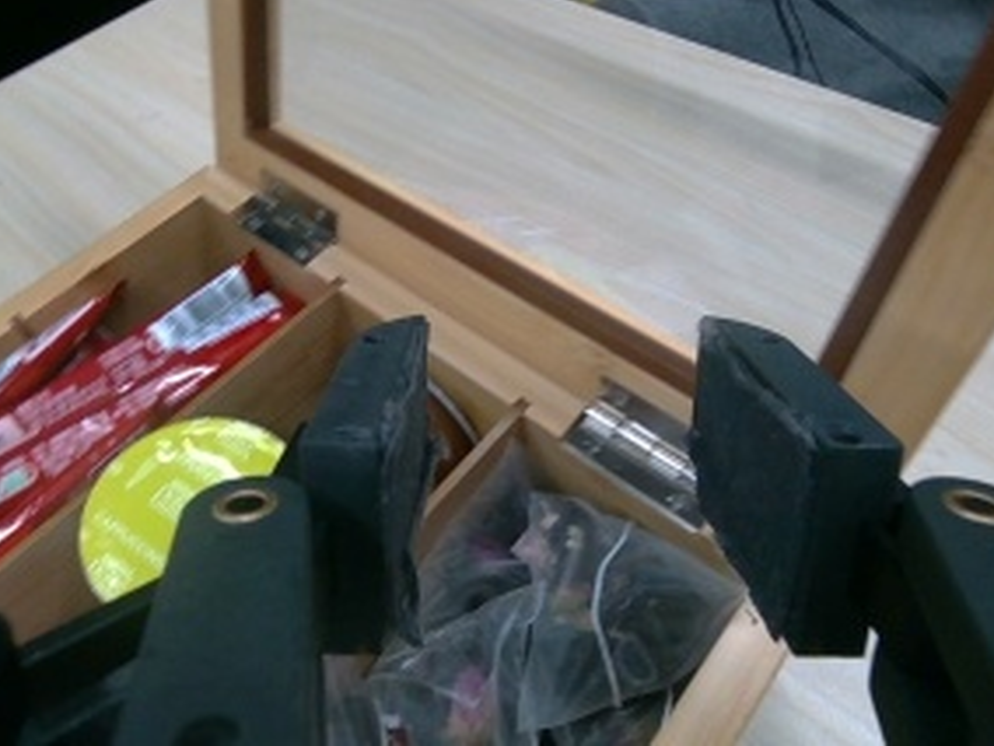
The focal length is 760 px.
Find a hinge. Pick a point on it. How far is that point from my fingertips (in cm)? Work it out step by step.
Where the fingertips would meet: pixel (555, 383), depth ~ 11.2 cm
Hinge: pixel (624, 436), depth ~ 18.4 cm
Ahead = object depth - fingertip depth = 18.4 - 11.2 = 7.2 cm
Right of the fingertips ~ 2.3 cm
Down from the fingertips ~ 1.8 cm
Straight-line distance = sqrt(ahead**2 + right**2 + down**2) = sqrt(7.2**2 + 2.3**2 + 1.8**2) = 7.8 cm
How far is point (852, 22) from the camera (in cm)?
150.0
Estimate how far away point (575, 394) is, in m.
0.19
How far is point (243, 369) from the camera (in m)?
0.21
